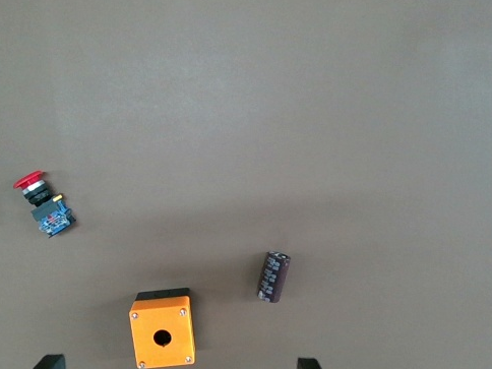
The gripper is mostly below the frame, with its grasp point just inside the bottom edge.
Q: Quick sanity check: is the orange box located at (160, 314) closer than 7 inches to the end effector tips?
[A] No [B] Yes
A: A
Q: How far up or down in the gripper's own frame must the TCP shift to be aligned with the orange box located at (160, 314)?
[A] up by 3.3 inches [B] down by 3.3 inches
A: B
